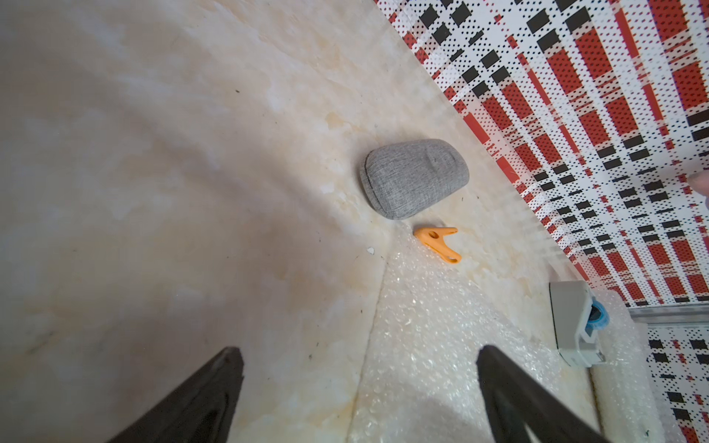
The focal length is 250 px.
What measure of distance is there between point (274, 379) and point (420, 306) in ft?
0.42

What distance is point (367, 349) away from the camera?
0.17m

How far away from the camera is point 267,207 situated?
155 millimetres

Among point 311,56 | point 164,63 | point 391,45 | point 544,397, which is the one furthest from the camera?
point 391,45

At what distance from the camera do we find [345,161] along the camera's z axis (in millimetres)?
211

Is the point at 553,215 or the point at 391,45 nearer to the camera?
the point at 391,45

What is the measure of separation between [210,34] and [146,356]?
18.3 centimetres

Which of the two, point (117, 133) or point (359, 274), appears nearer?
point (117, 133)

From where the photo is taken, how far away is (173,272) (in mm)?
116

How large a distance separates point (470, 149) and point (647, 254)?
535 mm

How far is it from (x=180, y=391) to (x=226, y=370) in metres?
0.02

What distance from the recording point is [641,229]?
0.52 metres

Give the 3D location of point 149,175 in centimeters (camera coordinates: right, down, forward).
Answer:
(-10.3, -2.0, 12.2)

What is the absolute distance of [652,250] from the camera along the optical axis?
552 millimetres

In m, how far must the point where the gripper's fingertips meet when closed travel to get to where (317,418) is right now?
0.07

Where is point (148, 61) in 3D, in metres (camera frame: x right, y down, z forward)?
(-0.117, -0.083, 0.139)

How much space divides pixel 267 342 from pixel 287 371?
18 millimetres

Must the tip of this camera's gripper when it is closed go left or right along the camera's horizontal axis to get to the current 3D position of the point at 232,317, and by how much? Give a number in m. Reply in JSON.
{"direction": "left", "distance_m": 0.063}

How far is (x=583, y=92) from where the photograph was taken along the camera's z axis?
39.0 centimetres

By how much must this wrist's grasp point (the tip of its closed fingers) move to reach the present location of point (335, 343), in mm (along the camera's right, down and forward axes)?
(-14, 22, 59)

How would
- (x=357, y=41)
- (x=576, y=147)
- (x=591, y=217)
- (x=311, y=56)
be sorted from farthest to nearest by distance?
(x=591, y=217) > (x=576, y=147) > (x=357, y=41) > (x=311, y=56)

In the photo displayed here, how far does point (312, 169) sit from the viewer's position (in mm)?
187

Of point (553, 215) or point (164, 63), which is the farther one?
point (553, 215)

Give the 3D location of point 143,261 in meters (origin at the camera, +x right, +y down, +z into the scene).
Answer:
(-0.096, 0.018, 0.111)

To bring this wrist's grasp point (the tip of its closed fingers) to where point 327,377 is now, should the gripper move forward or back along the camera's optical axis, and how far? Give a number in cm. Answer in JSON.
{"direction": "forward", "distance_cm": 5.0}

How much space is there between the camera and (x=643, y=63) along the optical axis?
34.3 centimetres

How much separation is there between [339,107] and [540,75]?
0.36 metres
